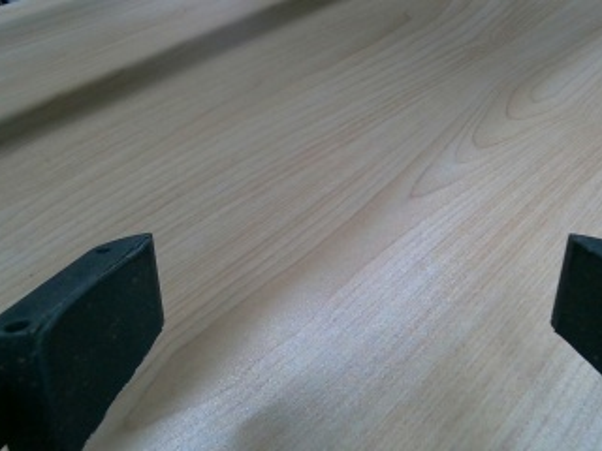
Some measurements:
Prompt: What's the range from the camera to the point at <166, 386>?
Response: about 12.2 centimeters

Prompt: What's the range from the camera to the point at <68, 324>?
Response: about 6.4 centimeters

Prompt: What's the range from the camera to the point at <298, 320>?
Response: about 13.2 centimeters

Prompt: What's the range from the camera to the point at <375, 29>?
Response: about 27.9 centimeters

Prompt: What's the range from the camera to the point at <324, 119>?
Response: about 20.9 centimeters

